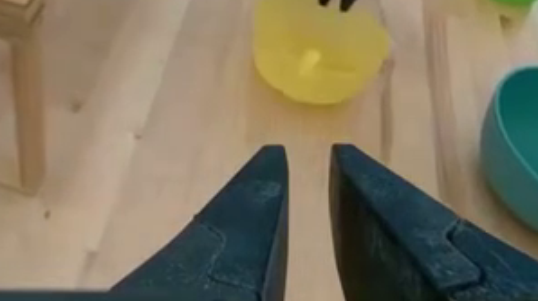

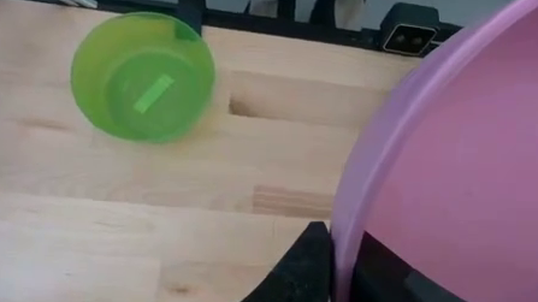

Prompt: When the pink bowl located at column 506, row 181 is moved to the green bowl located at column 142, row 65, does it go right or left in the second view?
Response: left

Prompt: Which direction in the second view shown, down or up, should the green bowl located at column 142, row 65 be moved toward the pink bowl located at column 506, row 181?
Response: down

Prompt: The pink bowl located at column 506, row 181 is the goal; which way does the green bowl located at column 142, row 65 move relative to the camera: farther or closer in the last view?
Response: closer

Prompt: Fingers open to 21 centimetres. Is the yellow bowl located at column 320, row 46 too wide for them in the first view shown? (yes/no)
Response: no

